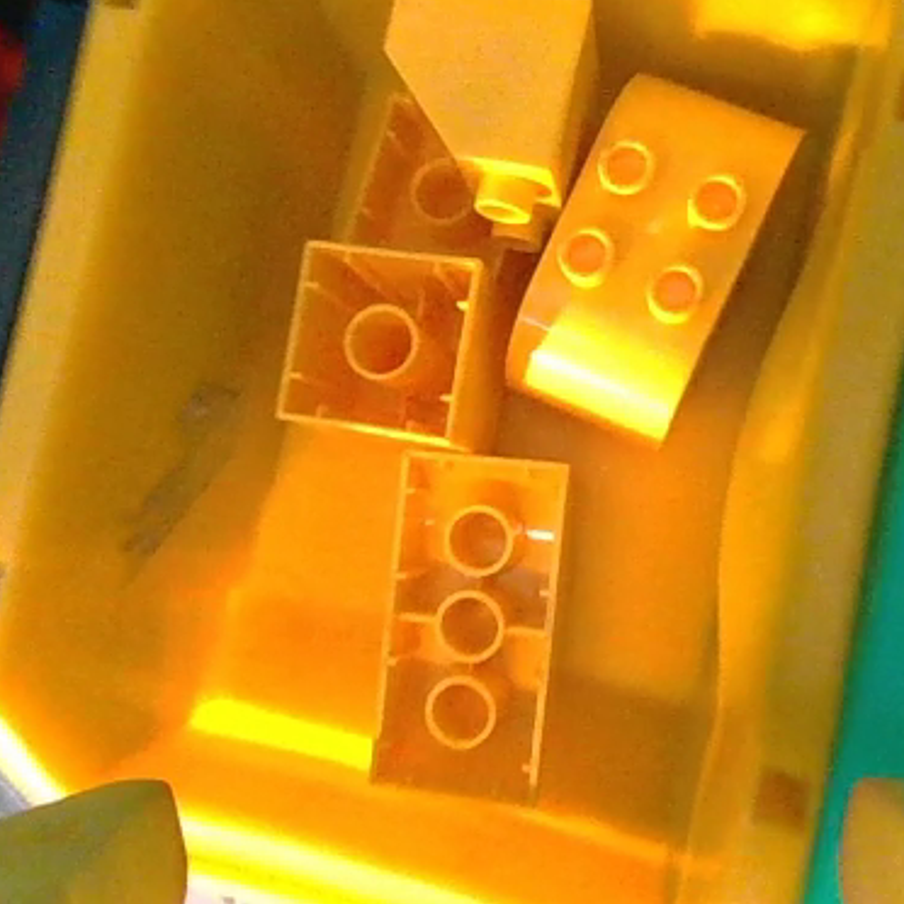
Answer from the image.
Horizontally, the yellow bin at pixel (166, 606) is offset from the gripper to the left.
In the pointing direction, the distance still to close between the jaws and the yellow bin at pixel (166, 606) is 0.080 metres.
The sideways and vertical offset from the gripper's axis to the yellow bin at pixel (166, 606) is 0.063 metres to the left and 0.028 metres down.
